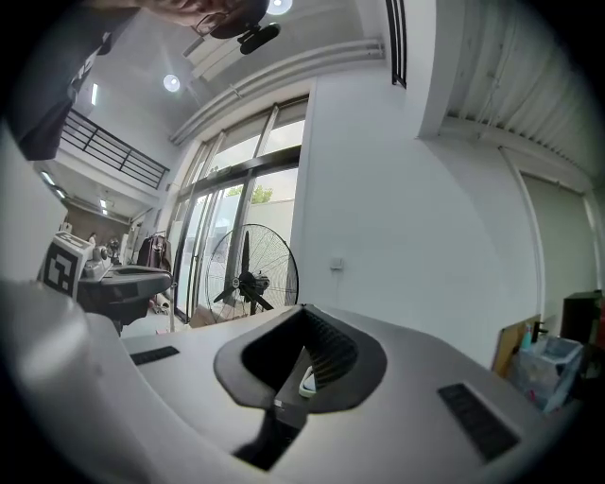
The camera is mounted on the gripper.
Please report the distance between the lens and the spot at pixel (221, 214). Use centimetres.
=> 205.0 cm.
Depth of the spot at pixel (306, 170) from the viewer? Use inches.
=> 53.2 in.
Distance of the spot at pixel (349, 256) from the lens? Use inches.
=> 39.9 in.
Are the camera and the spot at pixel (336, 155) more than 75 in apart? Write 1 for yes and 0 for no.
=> 0
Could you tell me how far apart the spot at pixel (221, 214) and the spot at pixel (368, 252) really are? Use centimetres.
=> 212.1 cm.
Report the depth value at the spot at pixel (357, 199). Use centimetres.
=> 110.3 cm.
